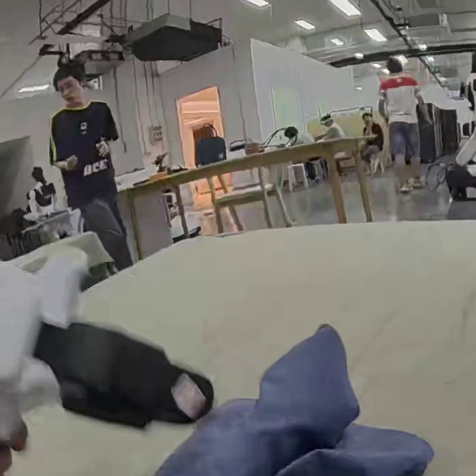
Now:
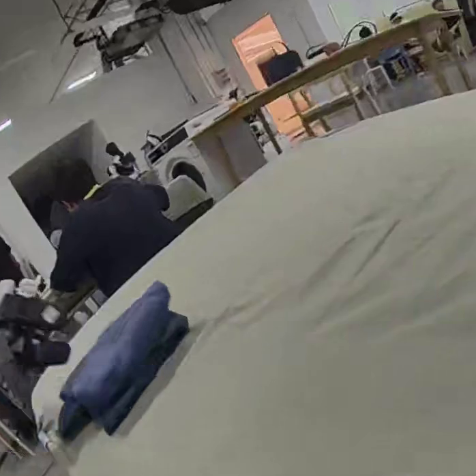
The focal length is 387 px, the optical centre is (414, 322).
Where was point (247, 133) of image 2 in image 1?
[161, 205]
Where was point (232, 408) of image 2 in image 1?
[86, 455]
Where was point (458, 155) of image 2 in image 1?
[295, 293]
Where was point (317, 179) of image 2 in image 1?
[193, 284]
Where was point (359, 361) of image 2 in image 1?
[166, 441]
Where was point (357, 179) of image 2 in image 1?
[219, 296]
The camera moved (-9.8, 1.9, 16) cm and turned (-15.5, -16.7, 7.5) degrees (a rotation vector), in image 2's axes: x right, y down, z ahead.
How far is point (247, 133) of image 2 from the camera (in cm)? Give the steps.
Same point in image 1: (161, 205)
Lens distortion: too large to triangulate
Depth by eye ≈ 258.2 cm
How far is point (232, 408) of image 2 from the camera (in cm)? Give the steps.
Same point in image 1: (86, 455)
Lens distortion: too large to triangulate
Depth by eye ≈ 27.6 cm
